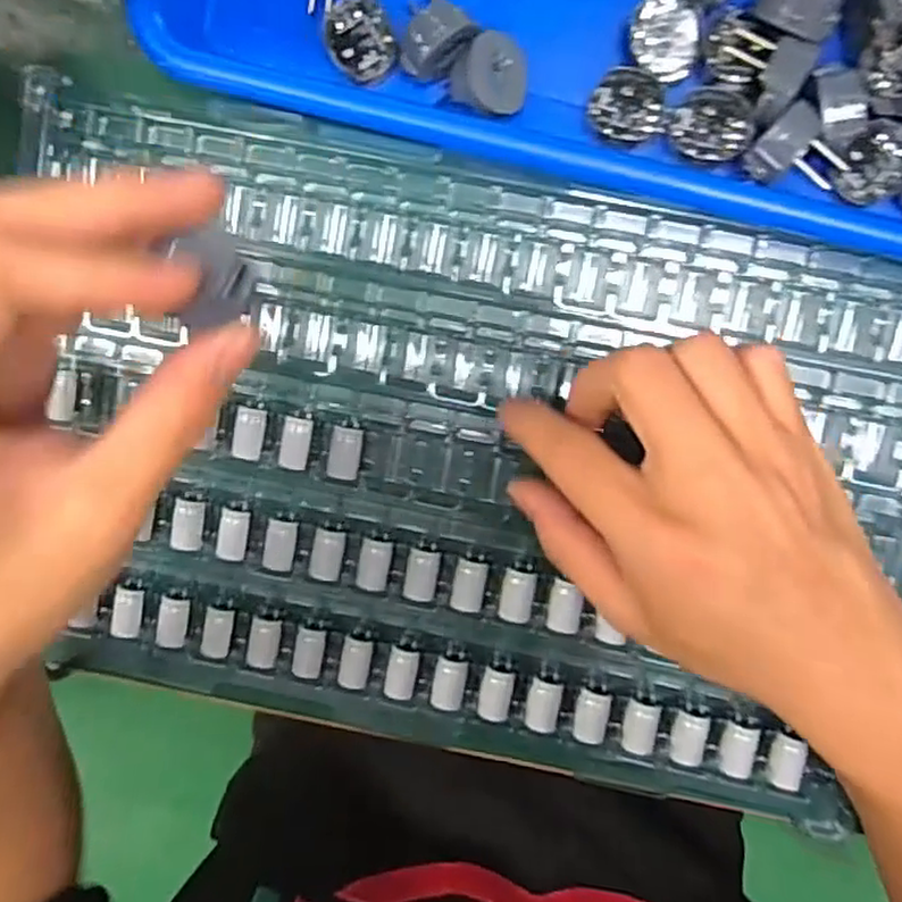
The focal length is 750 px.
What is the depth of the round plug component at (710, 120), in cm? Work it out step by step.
Opposite edges: (666, 129), (755, 129)
True size ≈ 3.2 cm
Size in the image = 755 − 666 = 89 px
Depth = focal length × true size / size in the image = 750 × 3.2 / 89 = 27.0 cm
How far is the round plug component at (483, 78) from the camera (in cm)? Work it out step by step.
Opposite edges: (488, 29), (489, 115)
True size ≈ 3.1 cm
Size in the image = √((489 − 488)² + (115 − 29)²) = 86 px
Depth = focal length × true size / size in the image = 750 × 3.1 / 86 = 27.0 cm
